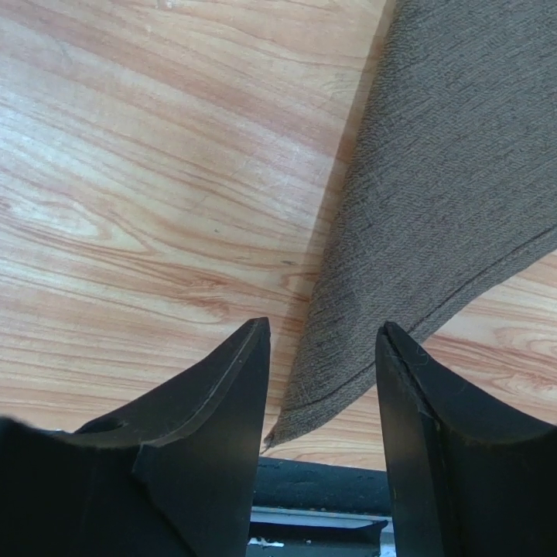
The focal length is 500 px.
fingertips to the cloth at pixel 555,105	5.1in.
